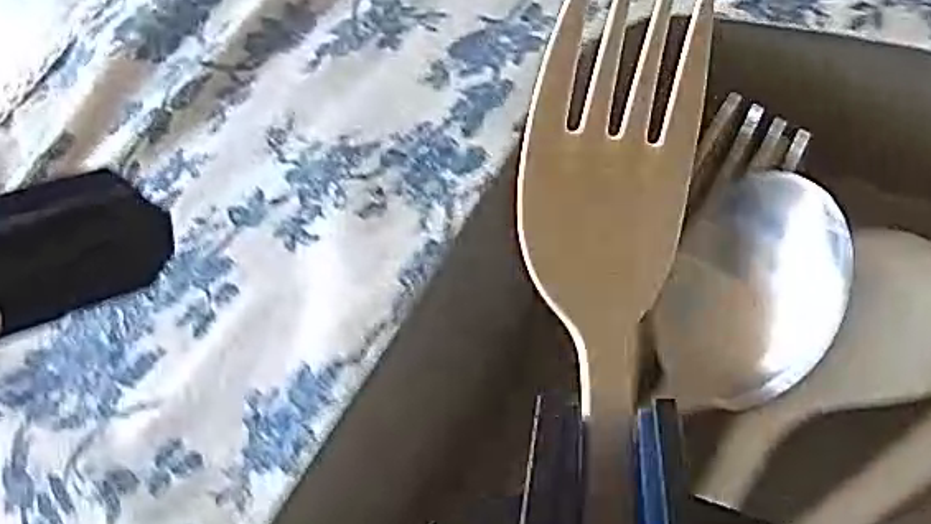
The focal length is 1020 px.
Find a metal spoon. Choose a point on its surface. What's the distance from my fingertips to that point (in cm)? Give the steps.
Where the fingertips would meet: pixel (614, 462), depth: about 12.9 cm
Metal spoon: pixel (753, 302), depth: about 20.4 cm
Forward = object depth - fingertip depth = 20.4 - 12.9 = 7.5 cm
Right of the fingertips: about 2.9 cm
Down from the fingertips: about -1.2 cm
Total distance = sqrt(forward^2 + right^2 + down^2) = sqrt(7.5^2 + 2.9^2 + (-1.2)^2) = 8.1 cm
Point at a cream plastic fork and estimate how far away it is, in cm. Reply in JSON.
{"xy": [597, 190], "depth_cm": 14.7}
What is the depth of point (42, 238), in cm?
14.4
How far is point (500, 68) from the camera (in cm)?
33.3
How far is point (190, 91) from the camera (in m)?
0.374
